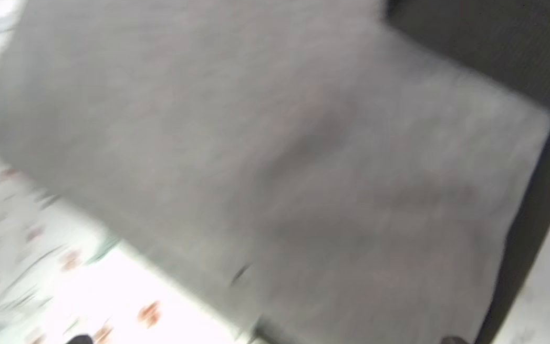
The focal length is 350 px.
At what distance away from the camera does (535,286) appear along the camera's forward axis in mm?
137

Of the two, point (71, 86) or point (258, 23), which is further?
point (71, 86)

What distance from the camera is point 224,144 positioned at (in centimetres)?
15.7

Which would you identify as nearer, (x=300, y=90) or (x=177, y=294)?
(x=300, y=90)

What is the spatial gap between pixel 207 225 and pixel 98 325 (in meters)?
0.108

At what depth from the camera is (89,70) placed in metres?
0.190

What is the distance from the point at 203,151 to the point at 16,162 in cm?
12.9

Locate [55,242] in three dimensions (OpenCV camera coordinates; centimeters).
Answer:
(-14.5, 4.3, 23.1)

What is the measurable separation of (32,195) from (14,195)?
0.062ft

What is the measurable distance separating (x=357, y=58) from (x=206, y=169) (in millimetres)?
79

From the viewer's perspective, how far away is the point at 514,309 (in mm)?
138

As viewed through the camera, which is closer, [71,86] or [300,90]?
[300,90]

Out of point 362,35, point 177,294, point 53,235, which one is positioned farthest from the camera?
point 53,235

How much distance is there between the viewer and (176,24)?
17.3 centimetres

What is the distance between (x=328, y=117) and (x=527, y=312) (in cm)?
10.2

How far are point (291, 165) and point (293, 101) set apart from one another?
25 mm

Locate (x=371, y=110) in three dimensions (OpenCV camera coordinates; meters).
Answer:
(0.037, -0.022, 0.136)

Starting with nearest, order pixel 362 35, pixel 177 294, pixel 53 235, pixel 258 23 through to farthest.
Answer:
1. pixel 362 35
2. pixel 258 23
3. pixel 177 294
4. pixel 53 235

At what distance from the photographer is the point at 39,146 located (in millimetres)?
199

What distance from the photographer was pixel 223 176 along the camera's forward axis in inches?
6.20

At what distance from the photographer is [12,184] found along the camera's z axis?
0.255m

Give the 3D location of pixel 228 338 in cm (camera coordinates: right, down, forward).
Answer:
(-2.4, 7.7, 17.9)

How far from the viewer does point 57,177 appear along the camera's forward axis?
19.2 cm
